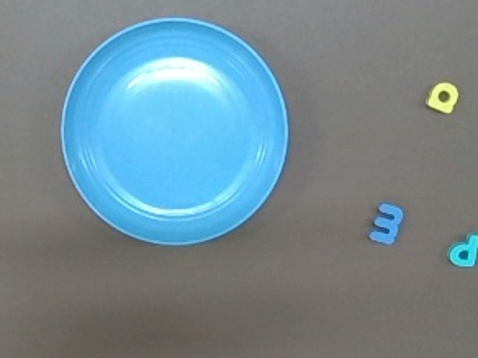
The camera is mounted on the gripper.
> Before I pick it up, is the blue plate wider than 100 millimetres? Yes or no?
Yes.
